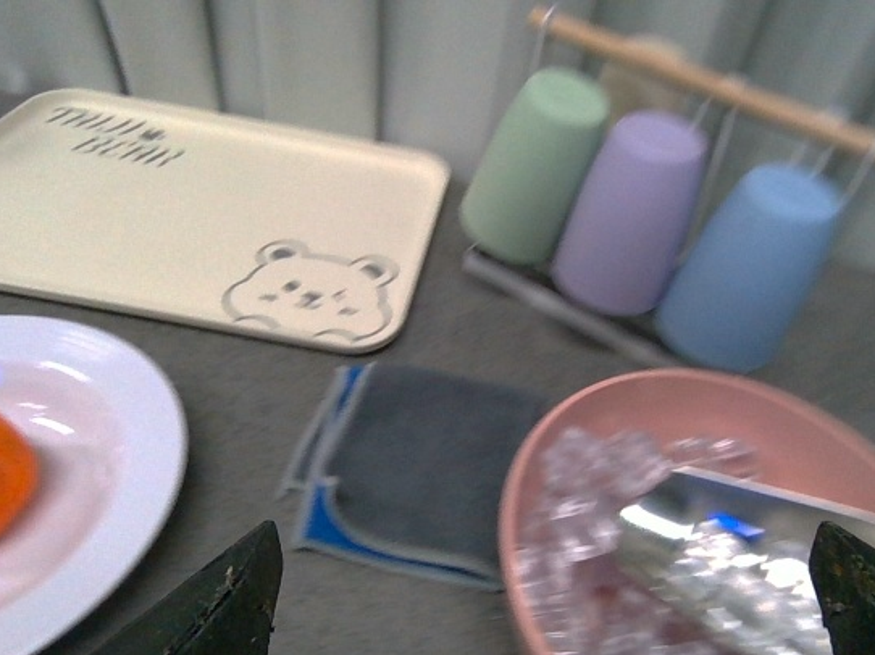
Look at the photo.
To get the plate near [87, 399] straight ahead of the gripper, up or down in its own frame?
down

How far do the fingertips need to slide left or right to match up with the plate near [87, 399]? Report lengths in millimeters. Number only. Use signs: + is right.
-235

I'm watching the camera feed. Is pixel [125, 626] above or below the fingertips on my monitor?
below

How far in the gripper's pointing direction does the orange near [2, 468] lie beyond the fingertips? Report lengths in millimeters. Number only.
172

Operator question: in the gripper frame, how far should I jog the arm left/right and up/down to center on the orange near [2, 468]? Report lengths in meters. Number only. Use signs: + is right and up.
[-0.241, -0.115]

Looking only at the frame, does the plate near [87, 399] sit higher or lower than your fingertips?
higher

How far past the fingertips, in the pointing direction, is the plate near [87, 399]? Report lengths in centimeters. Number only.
24.0

